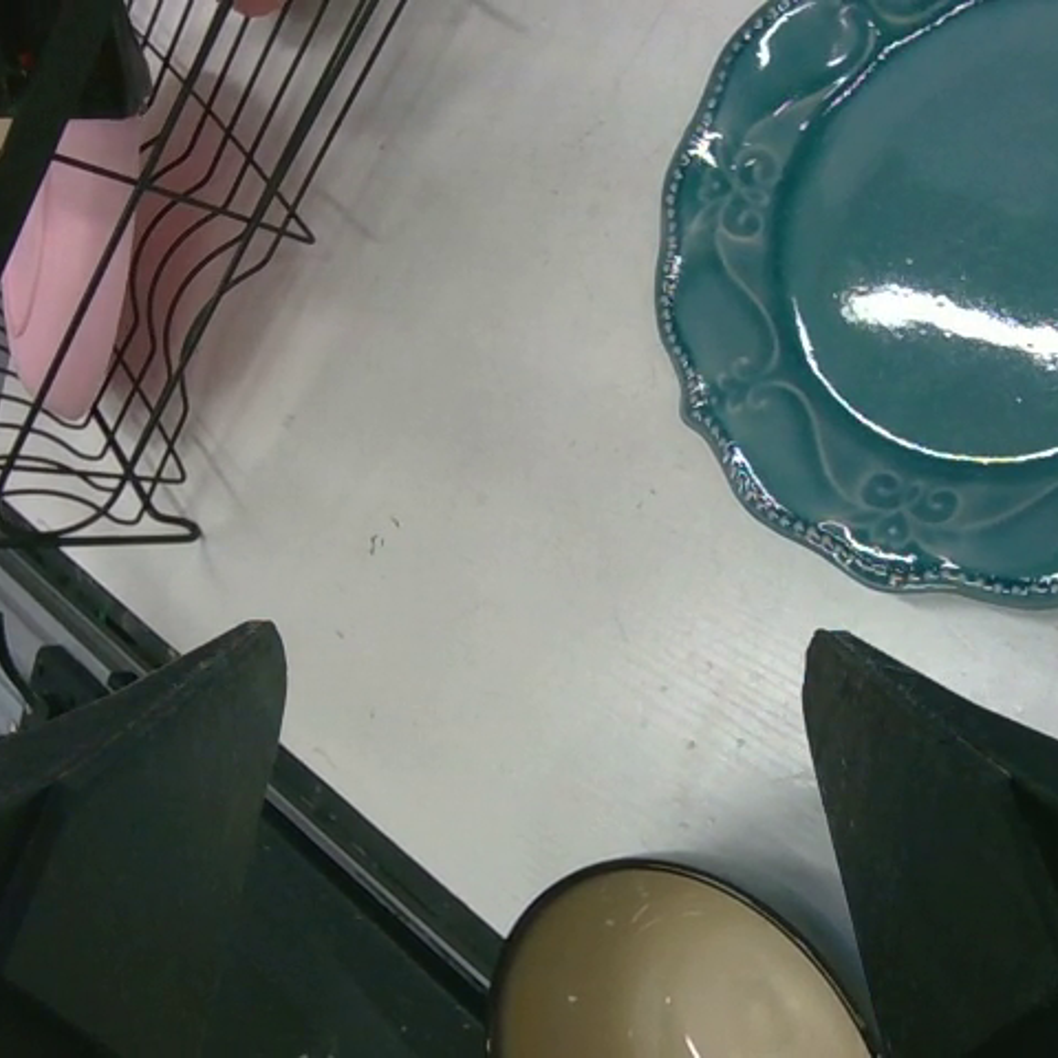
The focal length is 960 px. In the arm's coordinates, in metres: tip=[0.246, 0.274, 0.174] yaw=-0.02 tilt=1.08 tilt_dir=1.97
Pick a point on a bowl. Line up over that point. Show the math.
Bowl: pixel (655, 968)
Going straight down, the gripper lands at: (885, 619)
Offset right in the picture ~ -0.066 m
Offset up in the picture ~ -0.109 m
Picture right, in the arm's axes = (cos(yaw), sin(yaw)) = (cos(-0.02), sin(-0.02)) = (1.000, -0.020)
Picture up, in the arm's axes = (-sin(yaw), cos(yaw)) = (0.020, 1.000)
Move = offset right * picture right + offset up * picture up = -0.066 * (1.000, -0.020) + (-0.109) * (0.020, 1.000) = (-0.068, -0.108) m
Target = tip + move = (0.246, 0.274) + (-0.068, -0.108) = (0.178, 0.166) m
Length of the move = sqrt((-0.068)**2 + (-0.108)**2) = 0.128 m
Lined up already (within 0.02 m)? 0.128 >= 0.02, so no
